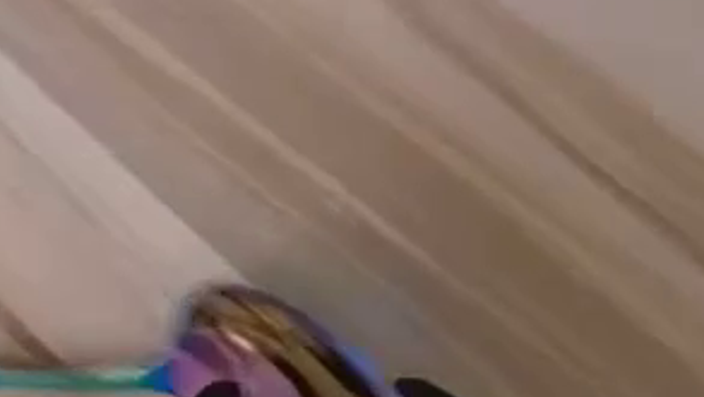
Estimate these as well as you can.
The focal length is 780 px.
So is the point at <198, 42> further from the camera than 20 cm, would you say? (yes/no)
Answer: no
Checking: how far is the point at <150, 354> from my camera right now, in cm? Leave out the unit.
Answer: 13
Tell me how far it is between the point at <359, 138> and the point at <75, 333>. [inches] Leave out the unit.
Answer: 3
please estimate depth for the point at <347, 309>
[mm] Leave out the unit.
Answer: 112
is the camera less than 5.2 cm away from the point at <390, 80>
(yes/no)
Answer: no
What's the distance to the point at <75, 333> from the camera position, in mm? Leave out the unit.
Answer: 135
